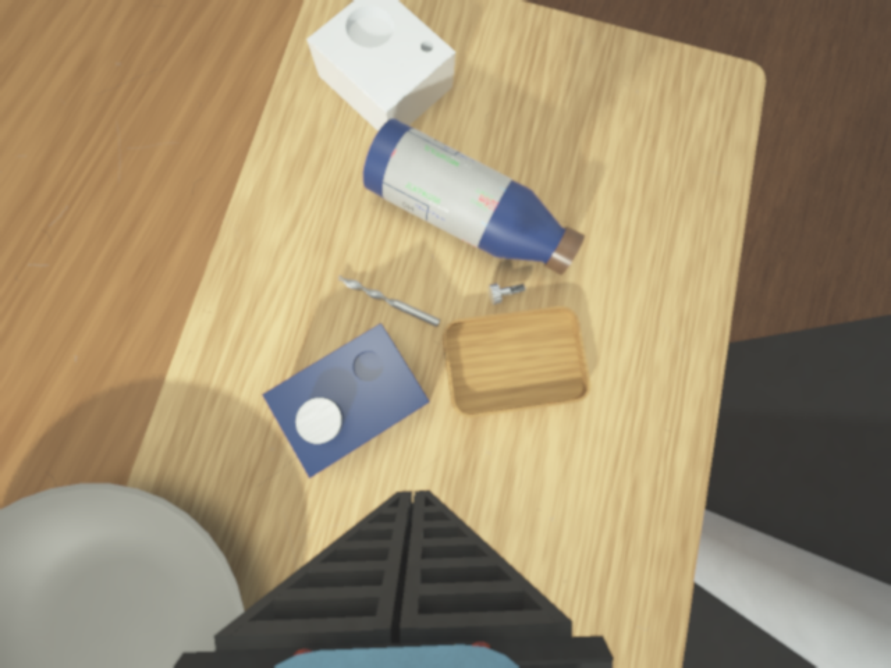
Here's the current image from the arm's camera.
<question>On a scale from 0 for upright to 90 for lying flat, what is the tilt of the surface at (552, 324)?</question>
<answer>90°.</answer>
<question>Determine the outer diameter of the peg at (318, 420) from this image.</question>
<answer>2.4 cm.</answer>
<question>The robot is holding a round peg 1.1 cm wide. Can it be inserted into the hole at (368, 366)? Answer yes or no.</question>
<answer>Yes.</answer>
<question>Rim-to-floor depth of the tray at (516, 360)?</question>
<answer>1.0 cm.</answer>
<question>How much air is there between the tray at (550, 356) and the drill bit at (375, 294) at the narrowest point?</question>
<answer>0.5 cm.</answer>
